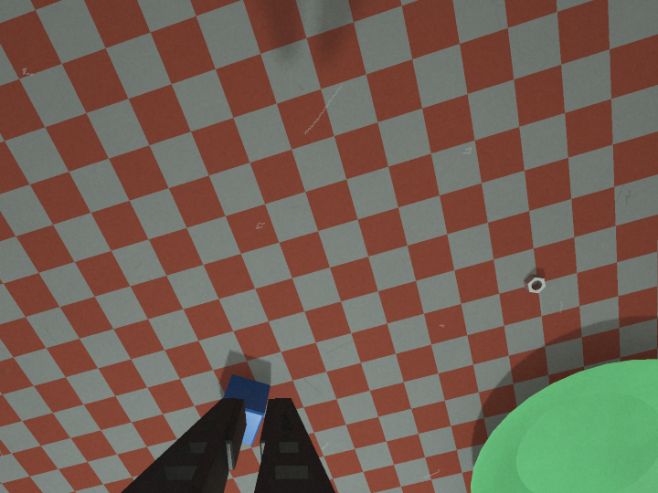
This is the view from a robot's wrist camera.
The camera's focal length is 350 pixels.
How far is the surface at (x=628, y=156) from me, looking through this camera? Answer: Maybe 189 mm.
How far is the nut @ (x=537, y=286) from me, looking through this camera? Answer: Maybe 211 mm.
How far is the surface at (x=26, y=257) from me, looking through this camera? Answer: Maybe 203 mm.
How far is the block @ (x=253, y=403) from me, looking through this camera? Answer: Maybe 215 mm.
